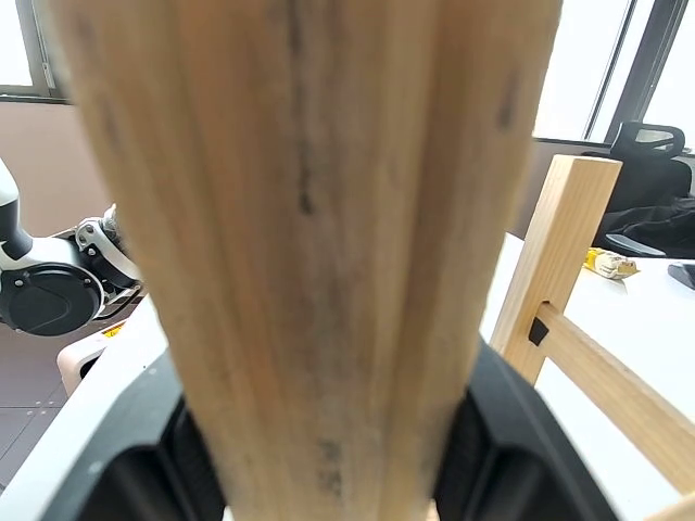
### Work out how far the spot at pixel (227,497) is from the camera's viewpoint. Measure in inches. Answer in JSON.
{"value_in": 2.8}

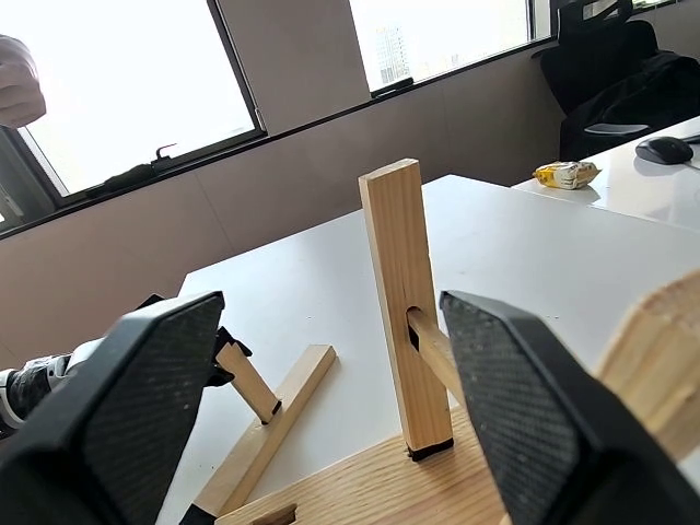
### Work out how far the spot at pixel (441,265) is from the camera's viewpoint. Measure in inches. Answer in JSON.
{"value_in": 21.4}

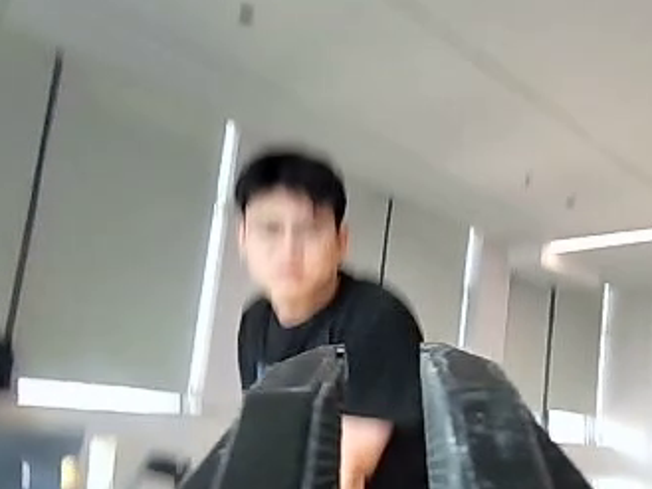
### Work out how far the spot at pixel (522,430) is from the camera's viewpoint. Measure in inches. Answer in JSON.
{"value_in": 2.6}

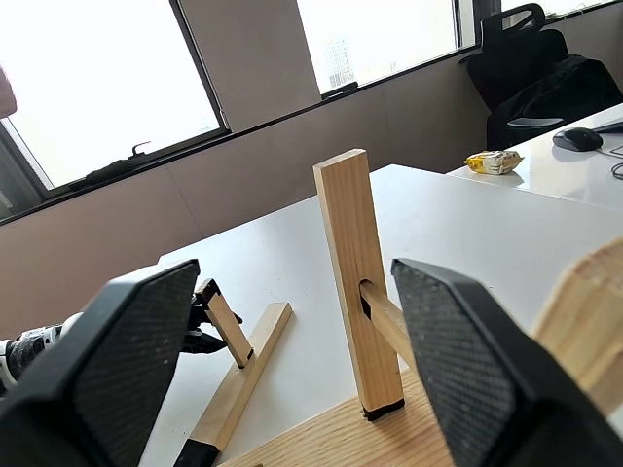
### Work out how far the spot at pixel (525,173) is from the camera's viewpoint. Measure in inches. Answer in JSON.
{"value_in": 23.8}

